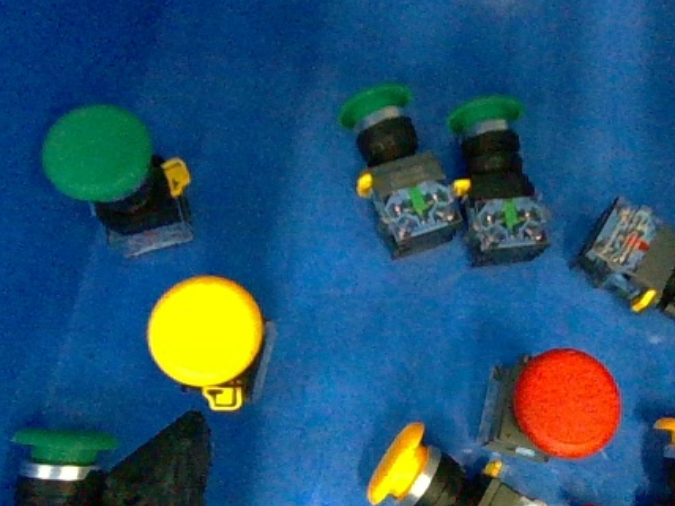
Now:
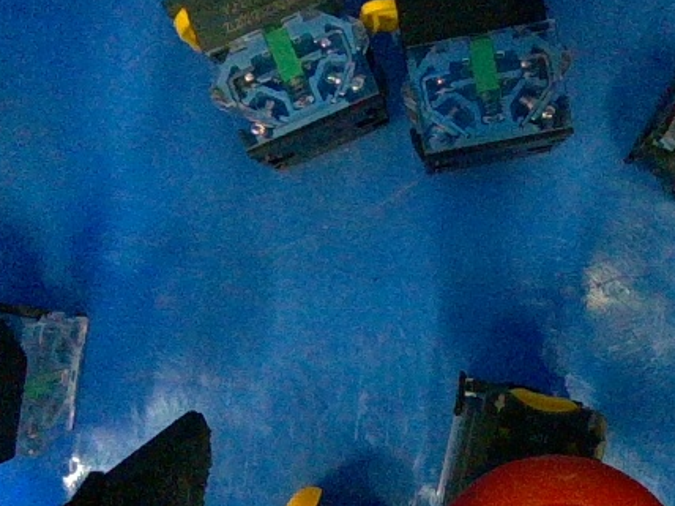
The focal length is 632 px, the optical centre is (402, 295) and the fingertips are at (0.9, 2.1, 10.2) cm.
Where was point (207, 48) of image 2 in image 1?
[380, 192]
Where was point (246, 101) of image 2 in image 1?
[397, 219]
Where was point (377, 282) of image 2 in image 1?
[444, 321]
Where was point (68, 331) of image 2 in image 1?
[273, 333]
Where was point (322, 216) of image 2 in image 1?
[417, 284]
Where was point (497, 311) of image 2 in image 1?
[507, 338]
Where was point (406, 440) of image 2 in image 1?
[458, 411]
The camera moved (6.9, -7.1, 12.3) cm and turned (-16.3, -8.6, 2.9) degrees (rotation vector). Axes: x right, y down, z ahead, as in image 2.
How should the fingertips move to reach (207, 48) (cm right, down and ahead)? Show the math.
In image 1: (380, 192)
Lens distortion: small
Without the rotation = (380, 192) rotated by (16.3, 8.6, -2.9) degrees = (468, -10)
Shift in x = 468 − 207 = 261 px
Pixels from centre = 468 − 402 = 66 px
Depth = (focal length × move right − pixels from centre × move ahead) / shift = (632 × 6.9 − 66 × 12.3) / 261 = (4360.8 − 811.8) / 261 = 3549 / 261 = 13.6 cm
Right of the camera = (x − centre x) × depth / focal length = (207 − 402) × 13.6 / 632 = -4.2 cm
Down from the camera = (y − centre y) × depth / focal length = (48 − 295) × 13.6 / 632 = -5.3 cm
Offset = (right, down, depth) − fingertips = (-4.2, -5.3, 13.6) − (0.9, 2.1, 10.2) = (-5.1, -7.4, 3.4) cm
Between the fingers? no
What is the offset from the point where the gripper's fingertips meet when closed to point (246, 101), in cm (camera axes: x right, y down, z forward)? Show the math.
In image 1: (397, 219)
Lens distortion: small
Without the rotation = (397, 219) rotated by (16.3, 8.6, -2.9) degrees = (487, 20)
Shift in x = 487 − 246 = 241 px
Pixels from centre = 487 − 402 = 85 px
Depth = (focal length × move right − pixels from centre × move ahead) / shift = (632 × 6.9 − 85 × 12.3) / 241 = (4360.8 − 1045.5) / 241 = 3315.3 / 241 = 13.8 cm
Right of the camera = (x − centre x) × depth / focal length = (246 − 402) × 13.8 / 632 = -3.4 cm
Down from the camera = (y − centre y) × depth / focal length = (101 − 295) × 13.8 / 632 = -4.2 cm
Offset = (right, down, depth) − fingertips = (-3.4, -4.2, 13.8) − (0.9, 2.1, 10.2) = (-4.3, -6.3, 3.6) cm
Between the fingers? no
